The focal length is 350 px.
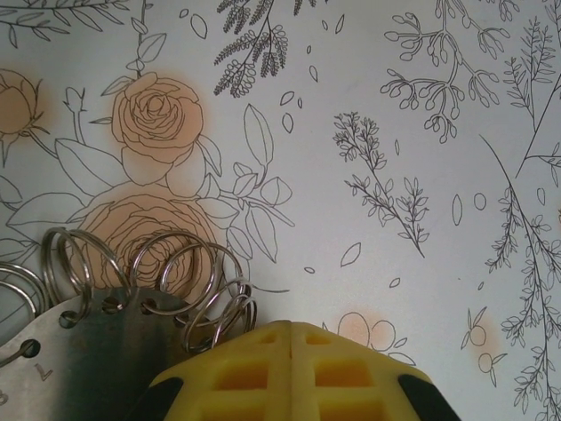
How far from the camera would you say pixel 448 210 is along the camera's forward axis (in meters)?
0.122

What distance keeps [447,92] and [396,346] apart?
0.314 ft

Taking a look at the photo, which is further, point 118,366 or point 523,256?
point 523,256

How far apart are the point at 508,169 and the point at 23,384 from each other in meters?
0.169

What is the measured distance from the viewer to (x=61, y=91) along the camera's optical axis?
0.098m

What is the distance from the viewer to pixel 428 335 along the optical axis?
112 mm

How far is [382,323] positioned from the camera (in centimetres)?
10.9

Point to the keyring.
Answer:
(174, 278)

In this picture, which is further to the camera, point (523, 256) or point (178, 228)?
point (523, 256)

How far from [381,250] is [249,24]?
0.088 metres

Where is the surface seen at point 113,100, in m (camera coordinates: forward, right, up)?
(0.101, -0.049, 0.032)

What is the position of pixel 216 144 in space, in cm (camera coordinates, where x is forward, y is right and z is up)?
(10.6, -2.0, 2.0)

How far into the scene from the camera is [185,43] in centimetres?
11.0

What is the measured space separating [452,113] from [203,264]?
0.351 ft

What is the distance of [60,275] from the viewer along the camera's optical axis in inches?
3.52

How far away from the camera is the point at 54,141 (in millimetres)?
95

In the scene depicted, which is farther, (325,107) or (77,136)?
(325,107)

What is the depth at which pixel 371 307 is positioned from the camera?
109mm
